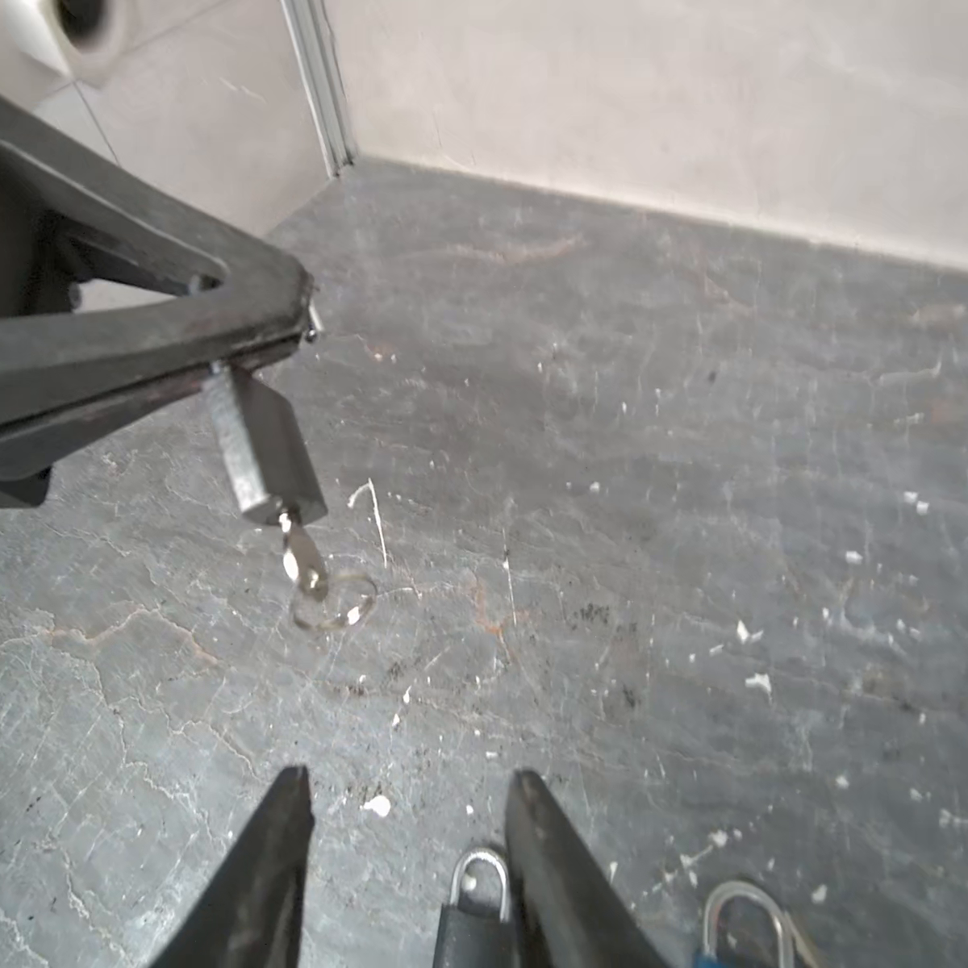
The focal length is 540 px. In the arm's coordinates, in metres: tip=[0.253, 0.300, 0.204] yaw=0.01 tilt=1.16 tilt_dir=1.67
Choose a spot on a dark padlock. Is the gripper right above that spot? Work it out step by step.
Dark padlock: pixel (473, 936)
Spot straight below the gripper: (485, 891)
Gap right in the image ≈ -0.005 m
Gap up in the image ≈ -0.015 m
Image right, in the arm's axes = (cos(yaw), sin(yaw)) = (cos(0.01), sin(0.01)) = (1.000, 0.010)
Image up, in the arm's axes = (-sin(yaw), cos(yaw)) = (-0.010, 1.000)
Move = gap right × image right + gap up × image up = -0.005 × (1.000, 0.010) + (-0.015) × (-0.010, 1.000) = (-0.005, -0.015) m
Target = tip + move = (0.253, 0.300) + (-0.005, -0.015) = (0.248, 0.285) m
Distance to move = √((-0.005)² + (-0.015)²) = 0.016 m
Lined up (within 0.02 m)? 0.016 < 0.02, so yes
